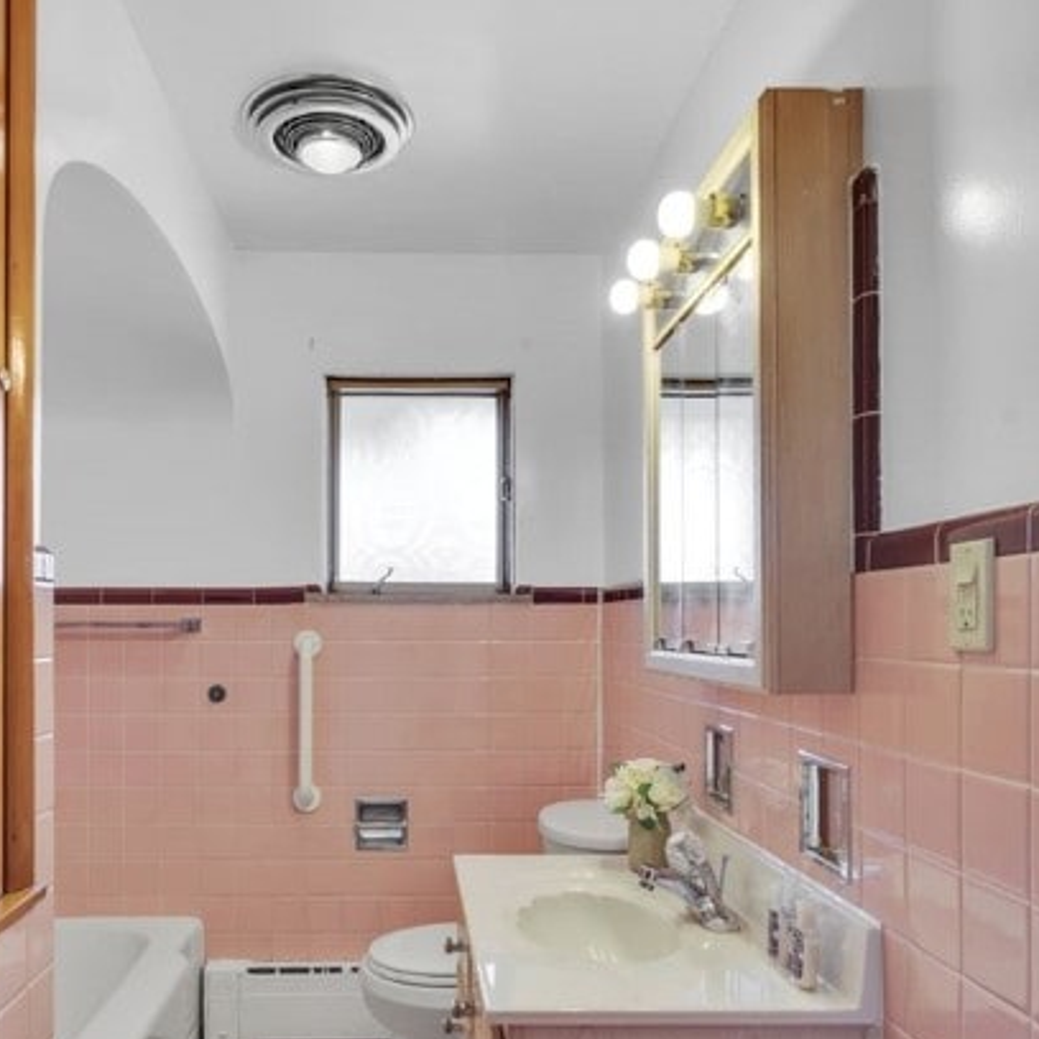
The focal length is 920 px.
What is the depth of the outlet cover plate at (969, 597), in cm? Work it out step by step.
Opposite edges: (972, 540), (970, 655)
Real size ≈ 12.0 cm
Size in pixels = √((972 - 970)² + (655 - 540)²) = 115 px
Depth = focal length × real size / size in pixels = 920 × 12.0 / 115 = 96.0 cm
